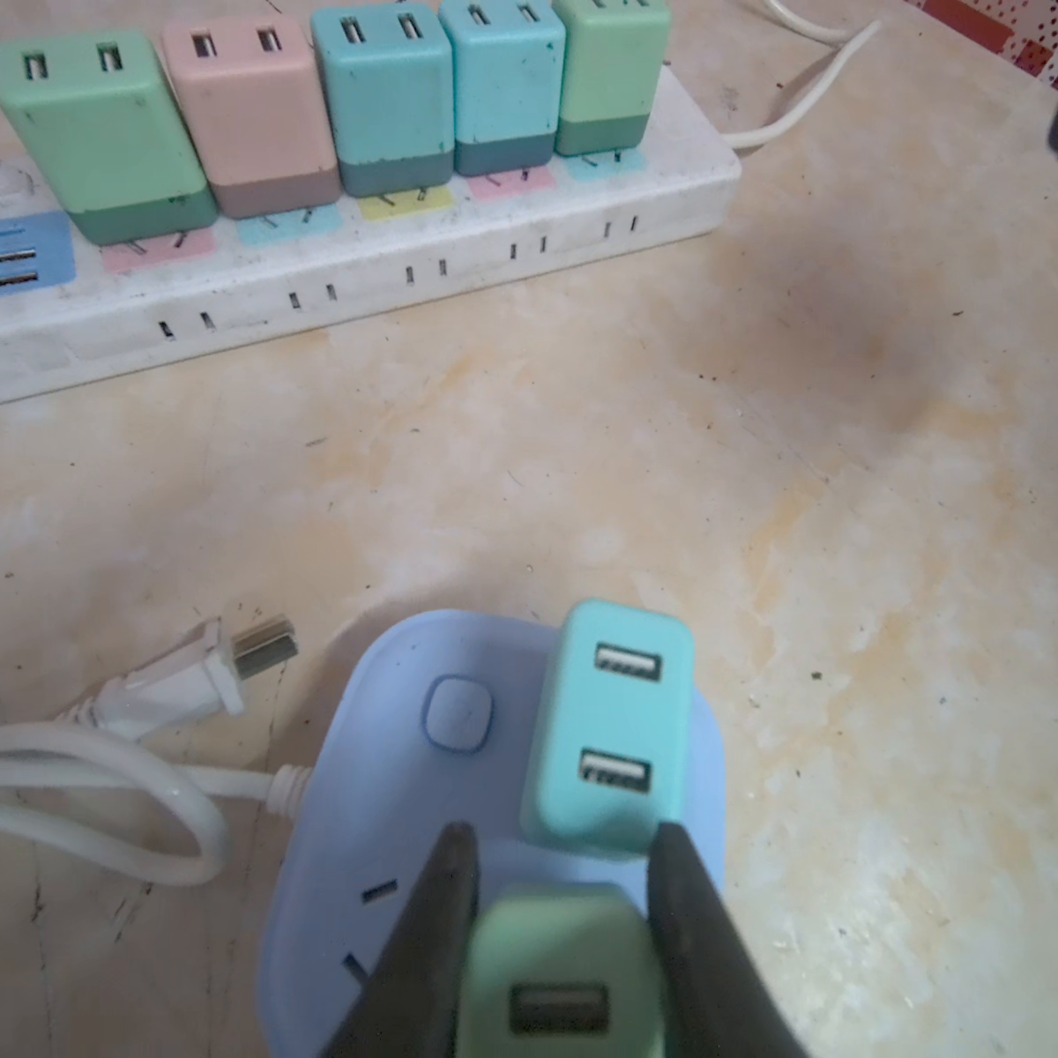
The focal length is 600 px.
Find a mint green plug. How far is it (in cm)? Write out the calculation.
Position in the image: (560, 994)
Edges: (464, 971), (660, 971)
Size in the image = 660 - 464 = 196 px
Physical size ≈ 2.2 cm
Depth = focal length · physical size / size in the image = 600 · 2.2 / 196 = 6.7 cm
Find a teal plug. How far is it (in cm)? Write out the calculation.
Position in the image: (607, 765)
Edges: (538, 717), (688, 743)
Size in the image = √((688 - 538)² + (743 - 717)²) = 152 px
Physical size ≈ 2.7 cm
Depth = focal length · physical size / size in the image = 600 · 2.7 / 152 = 10.7 cm
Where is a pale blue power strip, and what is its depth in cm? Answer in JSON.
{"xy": [430, 736], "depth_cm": 14.2}
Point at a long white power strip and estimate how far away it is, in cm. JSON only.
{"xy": [119, 310], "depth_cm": 18.9}
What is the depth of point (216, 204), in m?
0.202
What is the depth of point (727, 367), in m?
0.246
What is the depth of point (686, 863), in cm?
7.8
